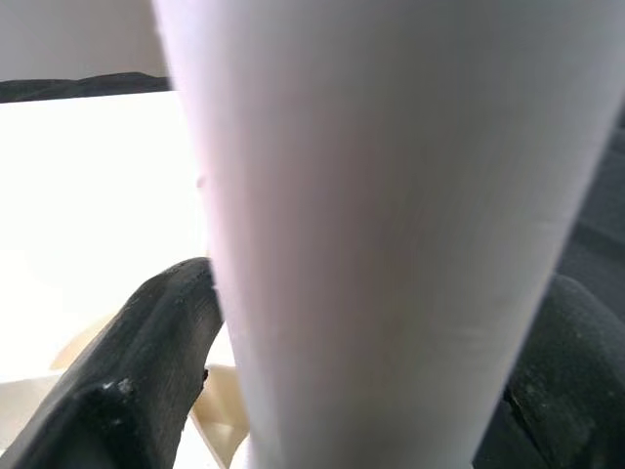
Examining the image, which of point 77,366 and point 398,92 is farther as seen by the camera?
point 77,366

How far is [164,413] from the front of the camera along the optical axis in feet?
0.202

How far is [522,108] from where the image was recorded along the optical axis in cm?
6.2

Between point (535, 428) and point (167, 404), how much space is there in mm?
63

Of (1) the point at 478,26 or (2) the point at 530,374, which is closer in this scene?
(1) the point at 478,26

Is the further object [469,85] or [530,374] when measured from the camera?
[530,374]

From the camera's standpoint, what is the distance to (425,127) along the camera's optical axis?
0.160 ft

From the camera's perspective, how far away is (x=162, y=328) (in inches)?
2.57

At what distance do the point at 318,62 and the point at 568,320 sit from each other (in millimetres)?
58

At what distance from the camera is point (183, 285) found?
0.234ft

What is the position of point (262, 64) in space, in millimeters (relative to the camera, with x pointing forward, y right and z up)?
(61, -8, 26)

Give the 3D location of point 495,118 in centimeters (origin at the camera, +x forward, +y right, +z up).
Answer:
(5.4, 2.5, 1.5)

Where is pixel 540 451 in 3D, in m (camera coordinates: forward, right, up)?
(0.067, 0.039, -0.038)

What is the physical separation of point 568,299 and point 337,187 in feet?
0.158

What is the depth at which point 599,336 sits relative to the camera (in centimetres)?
6.3

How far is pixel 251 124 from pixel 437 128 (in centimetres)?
3.2

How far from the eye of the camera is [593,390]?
61 mm

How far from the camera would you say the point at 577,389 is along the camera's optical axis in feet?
0.207

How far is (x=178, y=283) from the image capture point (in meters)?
0.071
